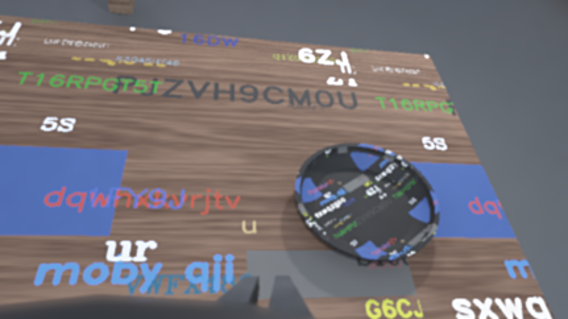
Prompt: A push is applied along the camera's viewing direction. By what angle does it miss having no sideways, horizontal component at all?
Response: Roughly 44°

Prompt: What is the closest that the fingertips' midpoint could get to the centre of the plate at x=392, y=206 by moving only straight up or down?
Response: Roughly 23.2 cm

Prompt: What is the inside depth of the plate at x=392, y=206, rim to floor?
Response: Roughly 1.5 cm

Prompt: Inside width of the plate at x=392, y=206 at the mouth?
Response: Roughly 13.0 cm

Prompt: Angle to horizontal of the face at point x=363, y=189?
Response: Roughly 0°

